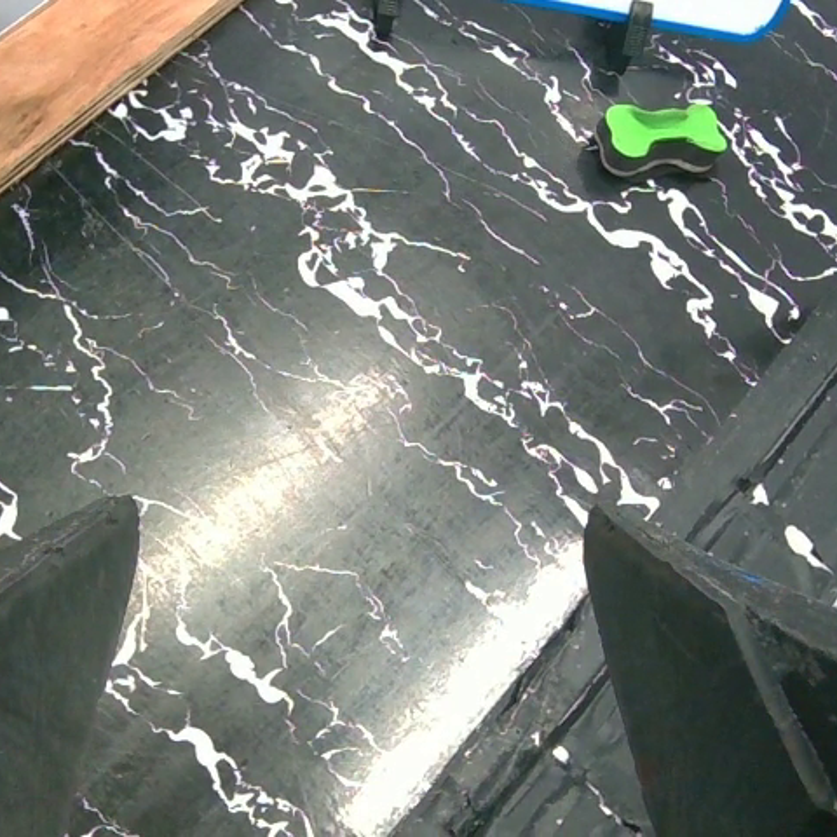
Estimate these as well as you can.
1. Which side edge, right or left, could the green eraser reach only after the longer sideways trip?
Left.
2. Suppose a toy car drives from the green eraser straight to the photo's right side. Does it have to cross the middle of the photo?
No.
